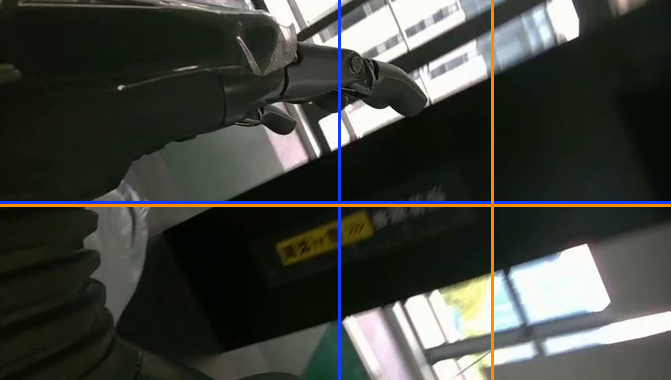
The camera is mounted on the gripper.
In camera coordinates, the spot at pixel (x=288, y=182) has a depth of 316 millimetres.
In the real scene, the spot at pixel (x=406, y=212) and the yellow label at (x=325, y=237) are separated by 78 millimetres, point to point.
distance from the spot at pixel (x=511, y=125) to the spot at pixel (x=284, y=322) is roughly 281 millimetres
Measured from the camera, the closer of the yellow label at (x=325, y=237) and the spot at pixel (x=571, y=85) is the spot at pixel (x=571, y=85).
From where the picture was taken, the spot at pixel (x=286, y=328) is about 354 millimetres away.
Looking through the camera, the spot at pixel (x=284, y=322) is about 353 millimetres away.
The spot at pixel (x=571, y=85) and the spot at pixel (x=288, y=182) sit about 236 millimetres from each other.
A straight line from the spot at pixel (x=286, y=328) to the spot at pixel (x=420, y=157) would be 221 millimetres long.
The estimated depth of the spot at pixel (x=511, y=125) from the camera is 260 millimetres.
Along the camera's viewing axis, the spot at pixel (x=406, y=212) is 295 millimetres out.
